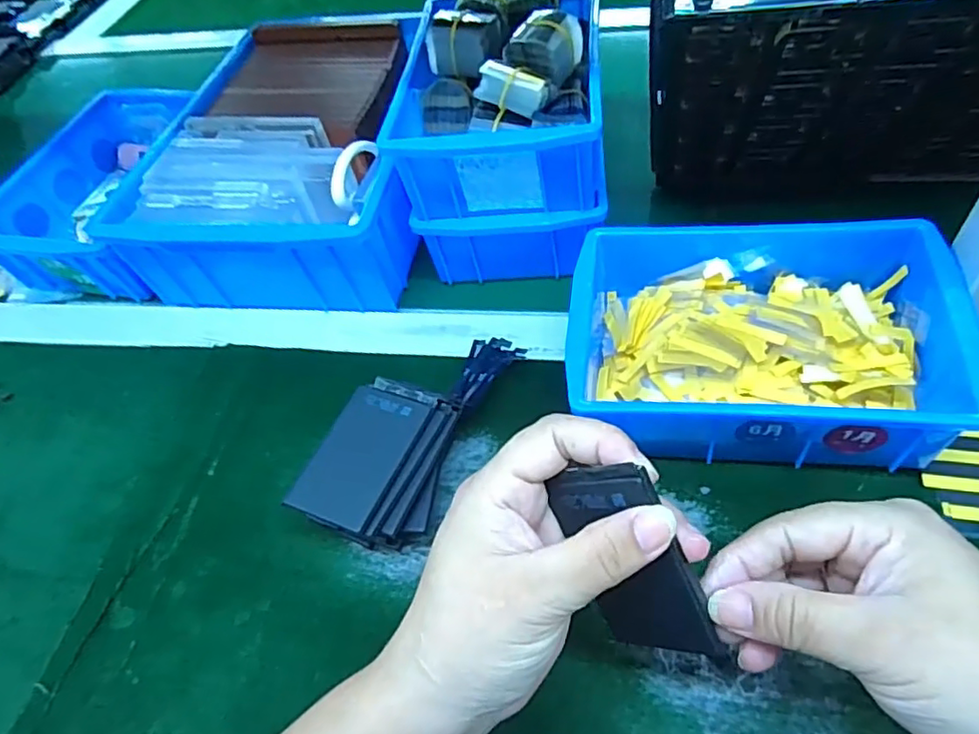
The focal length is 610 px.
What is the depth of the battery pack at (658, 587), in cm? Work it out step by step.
Edges: (546, 481), (730, 658)
Real size ~ 9.4 cm
Apparent size = sqrt((730 - 546)**2 + (658 - 481)**2) = 255 px
Depth = focal length * real size / apparent size = 610 * 9.4 / 255 = 22.5 cm
